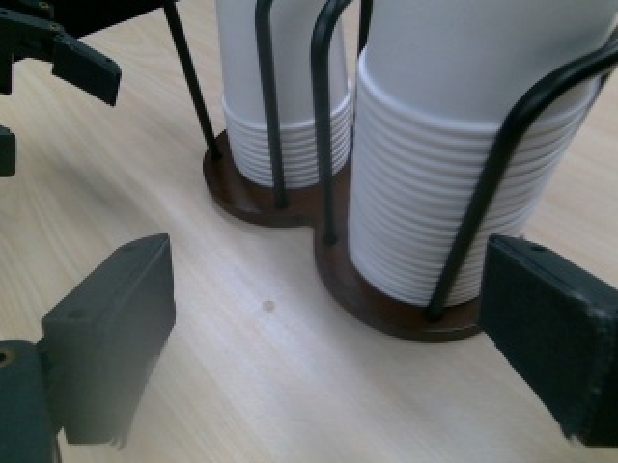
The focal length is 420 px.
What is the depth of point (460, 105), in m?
0.117
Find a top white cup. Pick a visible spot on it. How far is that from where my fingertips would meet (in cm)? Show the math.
Where the fingertips would meet: at (322, 255), depth ≈ 11.2 cm
Top white cup: at (458, 53), depth ≈ 10.9 cm
Ahead = object depth - fingertip depth = 10.9 - 11.2 = -0.3 cm
Right of the fingertips ≈ 3.5 cm
Down from the fingertips ≈ -5.3 cm
Total distance = √(ahead² + right² + down²) = √((-0.3)² + 3.5² + (-5.3)²) = 6.4 cm
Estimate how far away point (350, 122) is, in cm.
24.8
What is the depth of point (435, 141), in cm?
12.7
